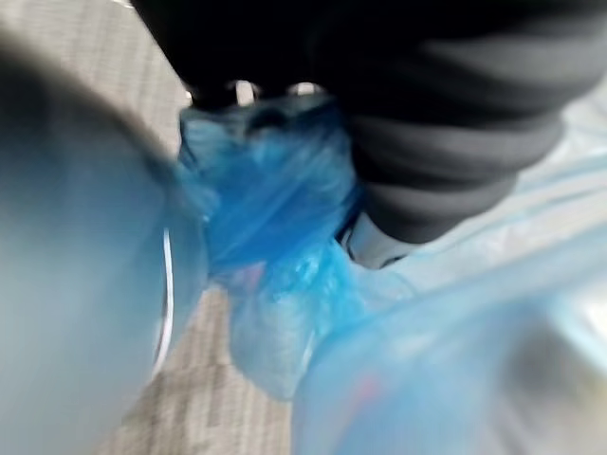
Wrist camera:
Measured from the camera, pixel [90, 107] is 8.3 cm away.
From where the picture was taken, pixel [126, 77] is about 48.8 cm away.
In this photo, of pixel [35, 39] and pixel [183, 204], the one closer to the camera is pixel [183, 204].
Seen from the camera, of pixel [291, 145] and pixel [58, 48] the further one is pixel [58, 48].
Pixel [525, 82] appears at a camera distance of 3.9 cm.
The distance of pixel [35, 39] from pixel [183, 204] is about 55.6 cm.
